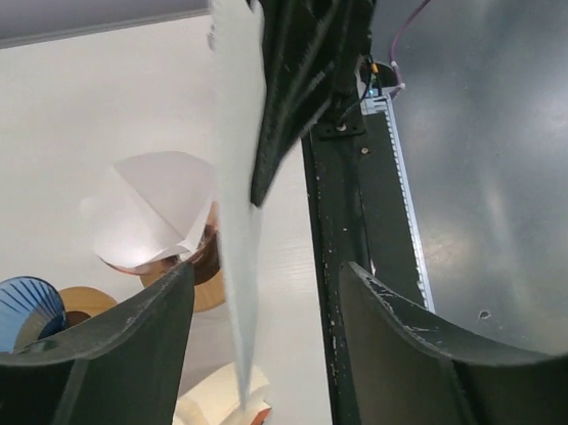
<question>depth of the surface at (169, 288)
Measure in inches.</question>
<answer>~4.5 in</answer>
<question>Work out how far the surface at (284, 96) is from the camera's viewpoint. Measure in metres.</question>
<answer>~0.159 m</answer>
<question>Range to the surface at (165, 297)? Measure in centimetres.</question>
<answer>~10.9 cm</answer>
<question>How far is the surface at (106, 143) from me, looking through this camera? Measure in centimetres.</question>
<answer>~66.7 cm</answer>
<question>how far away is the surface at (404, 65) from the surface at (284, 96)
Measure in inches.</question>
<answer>~22.9 in</answer>
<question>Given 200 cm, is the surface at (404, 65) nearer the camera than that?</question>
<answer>Yes</answer>
